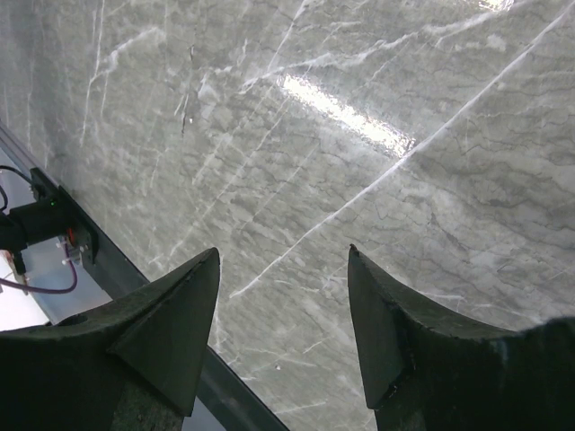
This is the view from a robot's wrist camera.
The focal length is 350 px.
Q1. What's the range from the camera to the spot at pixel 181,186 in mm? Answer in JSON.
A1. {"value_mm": 344}

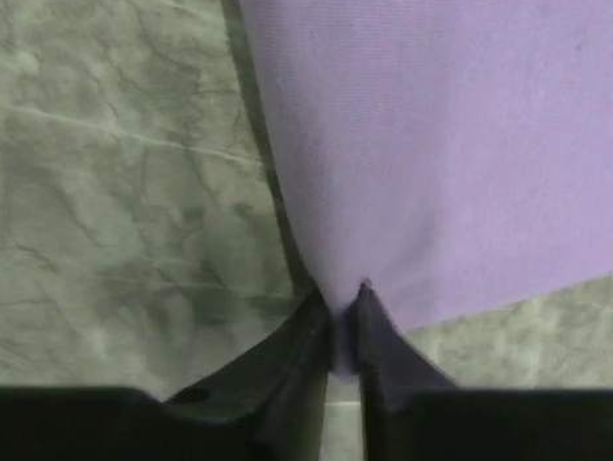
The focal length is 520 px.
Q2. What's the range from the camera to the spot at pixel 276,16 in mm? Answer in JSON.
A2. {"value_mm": 115}

